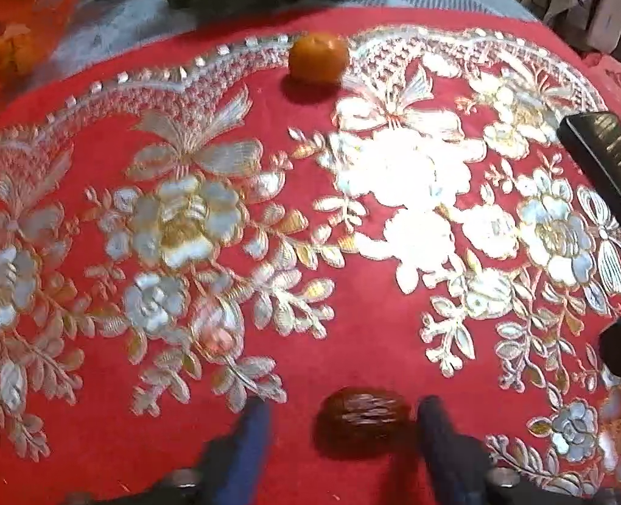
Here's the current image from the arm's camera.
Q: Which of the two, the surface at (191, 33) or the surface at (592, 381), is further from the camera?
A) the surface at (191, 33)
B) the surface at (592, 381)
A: A)
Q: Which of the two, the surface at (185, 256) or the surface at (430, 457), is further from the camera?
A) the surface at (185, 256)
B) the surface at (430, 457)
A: A)
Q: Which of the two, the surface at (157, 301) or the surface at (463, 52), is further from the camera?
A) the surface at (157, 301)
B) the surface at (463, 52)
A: B)
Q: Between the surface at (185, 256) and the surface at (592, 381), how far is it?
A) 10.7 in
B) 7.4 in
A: B)
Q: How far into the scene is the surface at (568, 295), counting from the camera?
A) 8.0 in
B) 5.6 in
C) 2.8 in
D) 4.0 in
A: B)
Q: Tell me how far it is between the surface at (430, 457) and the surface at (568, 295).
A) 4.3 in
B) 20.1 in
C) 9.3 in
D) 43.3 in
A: A)
